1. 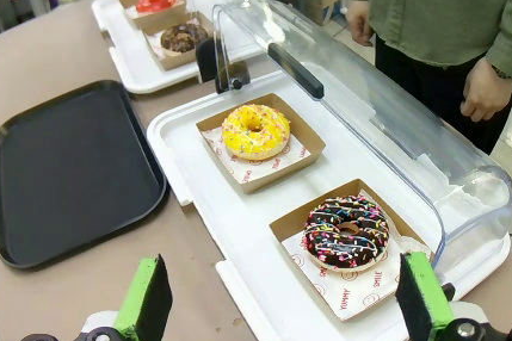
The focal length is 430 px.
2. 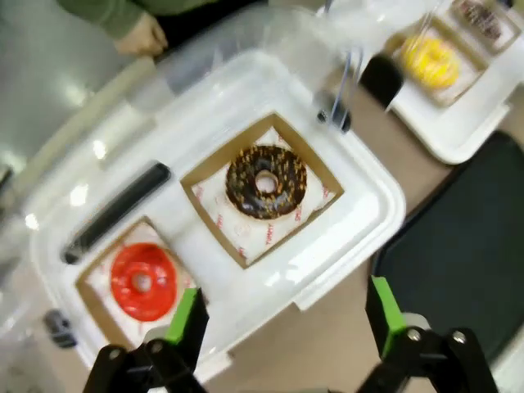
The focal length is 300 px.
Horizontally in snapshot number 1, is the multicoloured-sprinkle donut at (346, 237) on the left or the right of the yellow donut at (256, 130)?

Right

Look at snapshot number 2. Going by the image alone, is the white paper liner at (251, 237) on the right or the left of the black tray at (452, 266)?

Left

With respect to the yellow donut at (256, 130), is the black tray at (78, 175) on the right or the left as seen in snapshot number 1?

Left

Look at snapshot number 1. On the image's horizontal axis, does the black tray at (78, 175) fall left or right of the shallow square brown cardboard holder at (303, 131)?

Left

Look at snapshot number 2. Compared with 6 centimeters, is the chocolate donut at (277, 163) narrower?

No

